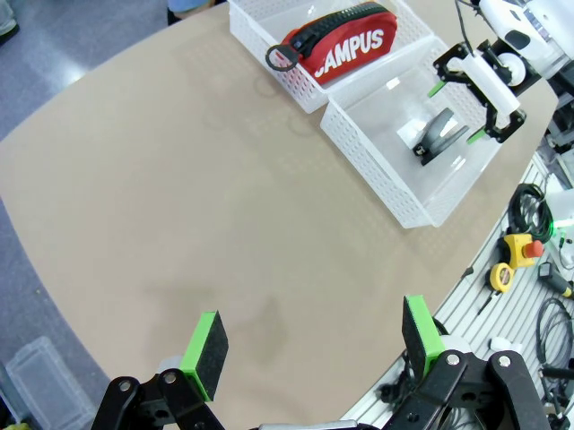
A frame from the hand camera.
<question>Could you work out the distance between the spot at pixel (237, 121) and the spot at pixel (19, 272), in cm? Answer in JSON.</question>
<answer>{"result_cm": 131.7}</answer>
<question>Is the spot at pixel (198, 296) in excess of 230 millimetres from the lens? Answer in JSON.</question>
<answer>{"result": true}</answer>
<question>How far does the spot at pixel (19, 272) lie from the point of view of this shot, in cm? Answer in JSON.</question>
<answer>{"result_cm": 104.8}</answer>
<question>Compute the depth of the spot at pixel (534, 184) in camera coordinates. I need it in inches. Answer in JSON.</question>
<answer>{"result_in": 28.7}</answer>
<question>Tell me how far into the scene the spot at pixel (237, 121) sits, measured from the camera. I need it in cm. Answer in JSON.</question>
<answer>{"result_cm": 42.1}</answer>
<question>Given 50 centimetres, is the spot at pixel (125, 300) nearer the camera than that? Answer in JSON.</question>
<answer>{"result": true}</answer>
